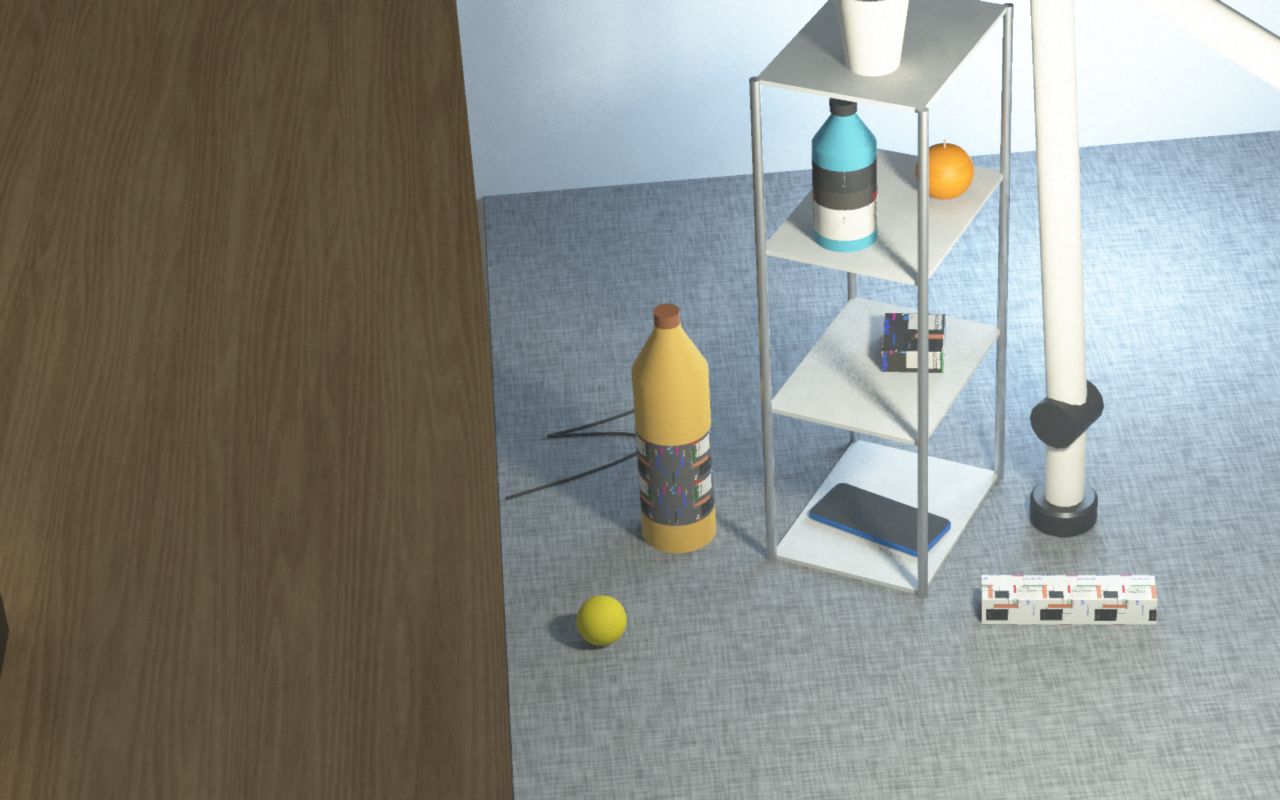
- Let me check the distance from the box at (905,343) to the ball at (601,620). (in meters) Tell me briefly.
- Roughly 0.47 m in a straight line.
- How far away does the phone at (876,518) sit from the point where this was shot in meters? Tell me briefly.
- Looks like 3.38 m.
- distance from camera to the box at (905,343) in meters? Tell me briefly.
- The camera is 3.27 m from the box at (905,343).
